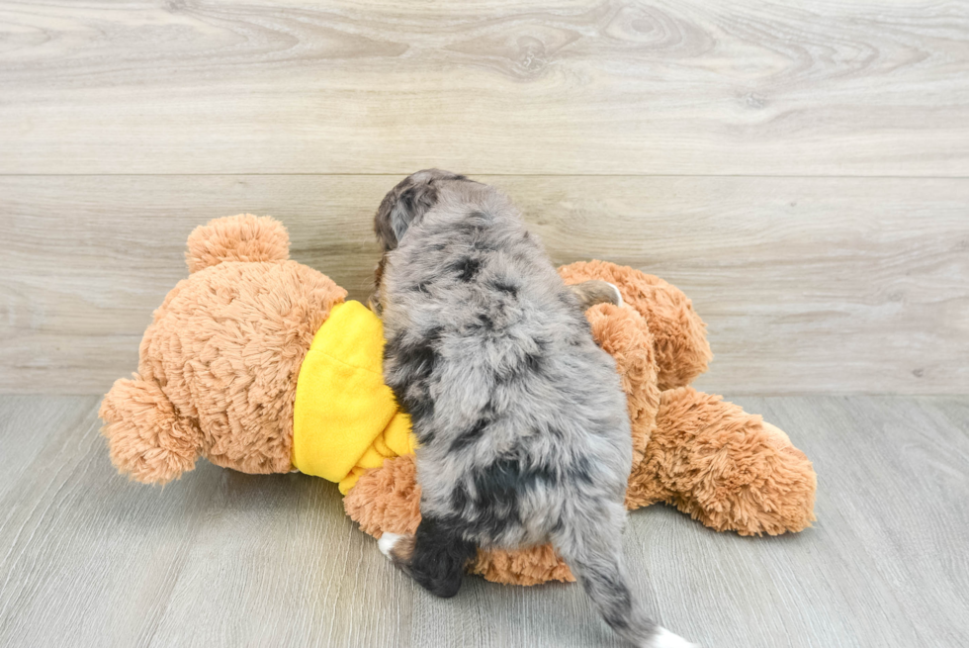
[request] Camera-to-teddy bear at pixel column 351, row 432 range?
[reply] Roughly 58.8 cm.
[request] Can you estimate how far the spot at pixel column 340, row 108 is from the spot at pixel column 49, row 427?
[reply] Roughly 33.2 cm.
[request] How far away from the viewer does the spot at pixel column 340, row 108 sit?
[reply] Roughly 66.4 cm.
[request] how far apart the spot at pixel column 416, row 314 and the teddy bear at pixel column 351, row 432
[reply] Roughly 9.7 cm.
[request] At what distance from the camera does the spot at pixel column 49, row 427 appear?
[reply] Roughly 71.2 cm.
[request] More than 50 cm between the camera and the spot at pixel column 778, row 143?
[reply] Yes.
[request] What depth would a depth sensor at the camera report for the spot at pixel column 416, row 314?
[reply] Roughly 54.4 cm.
